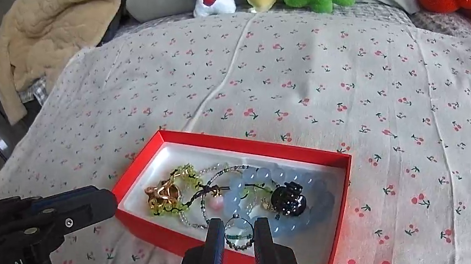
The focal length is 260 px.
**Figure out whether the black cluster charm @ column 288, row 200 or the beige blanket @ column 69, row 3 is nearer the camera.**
That would be the black cluster charm.

